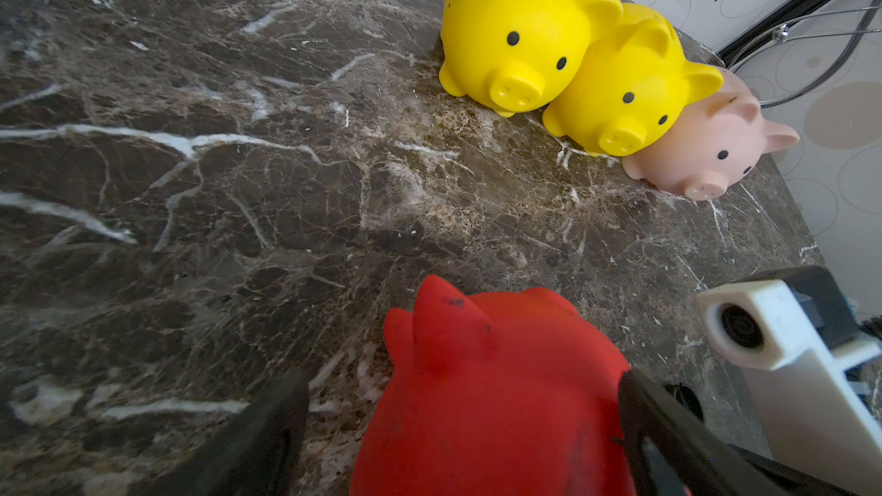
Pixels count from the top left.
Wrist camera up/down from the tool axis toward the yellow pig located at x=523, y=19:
up
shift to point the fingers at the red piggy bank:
19 mm to the right; 2 mm down
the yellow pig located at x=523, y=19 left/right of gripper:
right
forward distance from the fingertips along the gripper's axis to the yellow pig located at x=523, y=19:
153 mm
